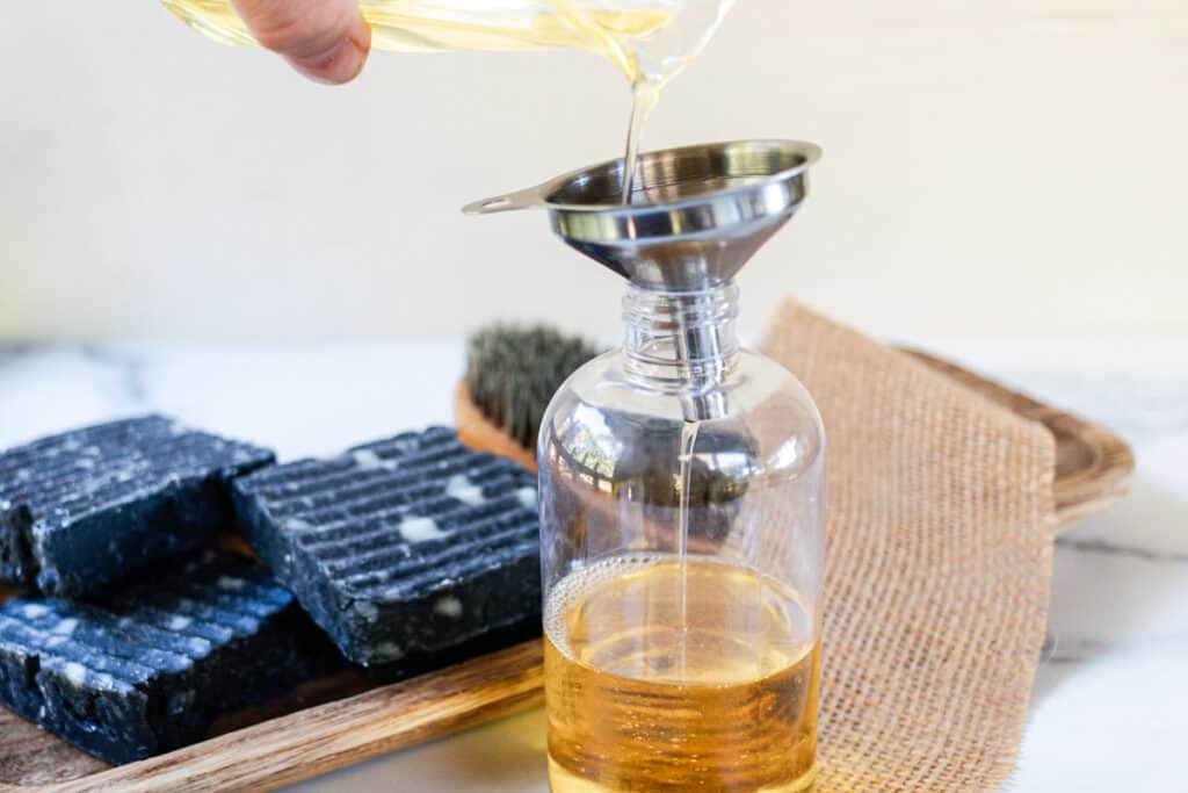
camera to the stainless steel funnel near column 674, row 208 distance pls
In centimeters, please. 40.4 centimetres.
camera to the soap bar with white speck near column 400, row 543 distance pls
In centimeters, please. 51.0 centimetres.
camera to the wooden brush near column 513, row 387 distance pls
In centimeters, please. 61.4 centimetres.
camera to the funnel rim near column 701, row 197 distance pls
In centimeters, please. 40.3 centimetres.
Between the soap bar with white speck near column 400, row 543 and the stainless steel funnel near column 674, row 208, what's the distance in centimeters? 14.5 centimetres.
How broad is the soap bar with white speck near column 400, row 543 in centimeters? 7.7 centimetres.
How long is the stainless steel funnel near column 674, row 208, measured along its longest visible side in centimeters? 7.0 centimetres.
